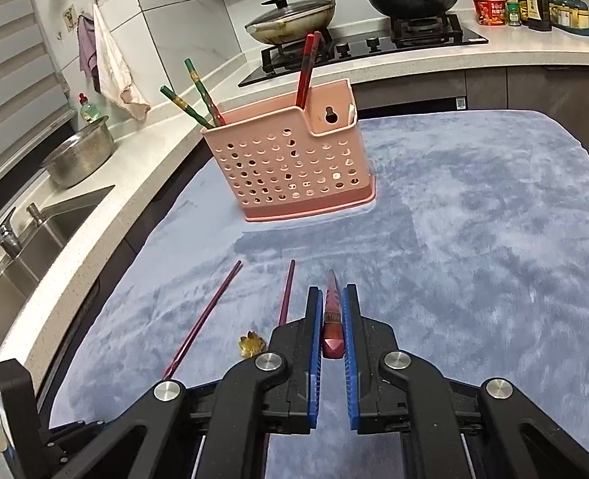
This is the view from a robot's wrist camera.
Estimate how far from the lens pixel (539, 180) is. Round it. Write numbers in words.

Thirty-one centimetres

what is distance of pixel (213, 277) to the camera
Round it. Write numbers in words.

Thirty-nine centimetres

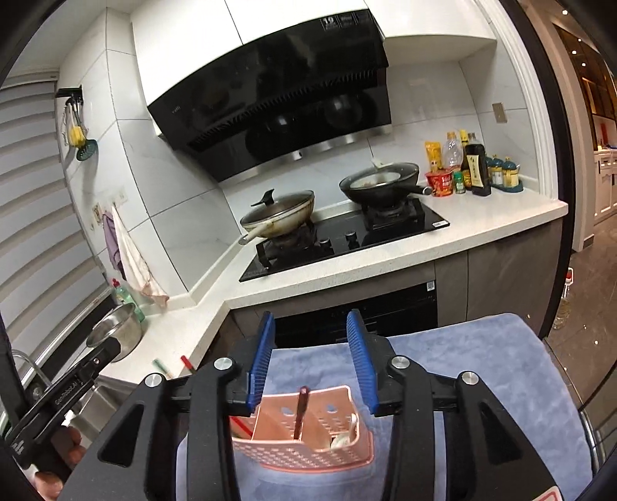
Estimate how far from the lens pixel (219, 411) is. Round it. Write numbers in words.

Five centimetres

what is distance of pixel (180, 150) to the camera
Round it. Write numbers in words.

Eighty-six centimetres

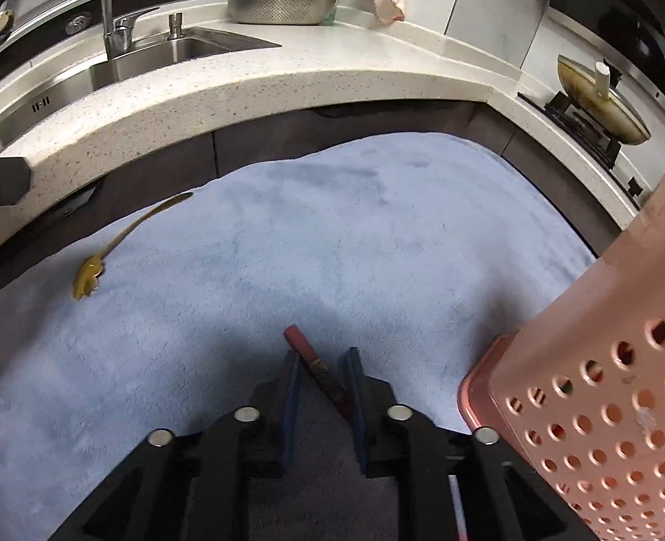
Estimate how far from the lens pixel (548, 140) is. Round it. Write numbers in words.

Thirty-seven centimetres

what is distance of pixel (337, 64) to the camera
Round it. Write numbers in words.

Twenty-four centimetres

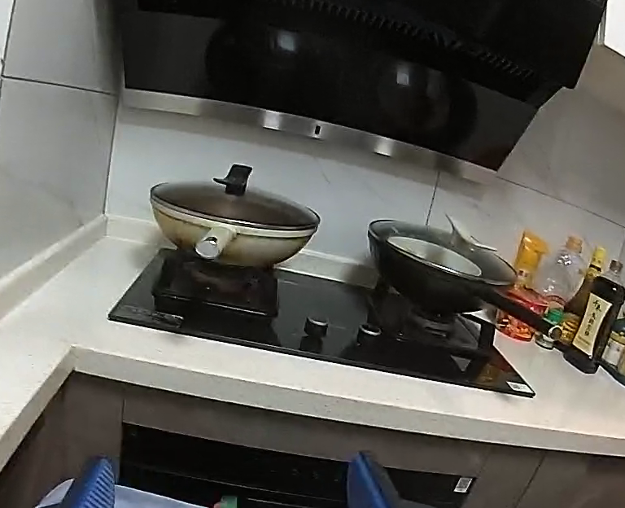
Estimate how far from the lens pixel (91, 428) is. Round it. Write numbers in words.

Sixty-seven centimetres

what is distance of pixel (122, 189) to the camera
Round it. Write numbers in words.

One hundred sixteen centimetres

